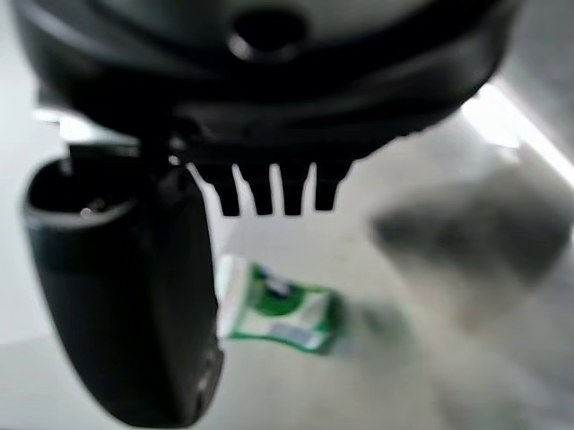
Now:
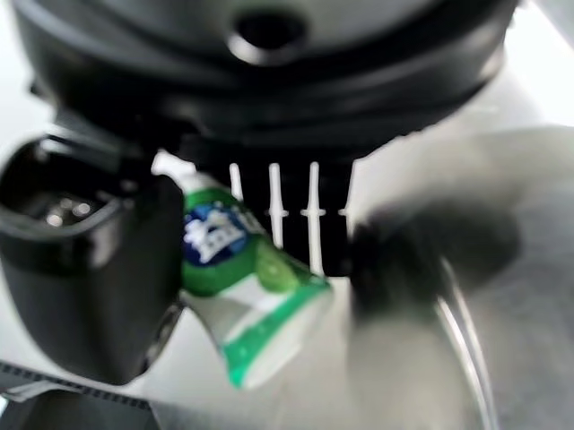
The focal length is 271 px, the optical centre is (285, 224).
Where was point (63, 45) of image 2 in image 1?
on the gripper
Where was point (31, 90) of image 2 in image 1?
on the gripper
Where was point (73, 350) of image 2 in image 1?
on the gripper
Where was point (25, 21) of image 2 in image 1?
on the gripper
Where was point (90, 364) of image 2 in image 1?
on the gripper
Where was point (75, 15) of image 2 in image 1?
on the gripper
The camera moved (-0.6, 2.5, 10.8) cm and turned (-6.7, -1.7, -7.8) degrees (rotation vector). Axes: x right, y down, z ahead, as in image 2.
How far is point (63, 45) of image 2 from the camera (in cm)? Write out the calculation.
Match in image 1: it moves with the camera, so can't triangulate
Depth by eye: about 4.4 cm
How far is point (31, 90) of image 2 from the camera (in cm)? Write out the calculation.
Match in image 1: it moves with the camera, so can't triangulate
Depth by eye: about 5.4 cm
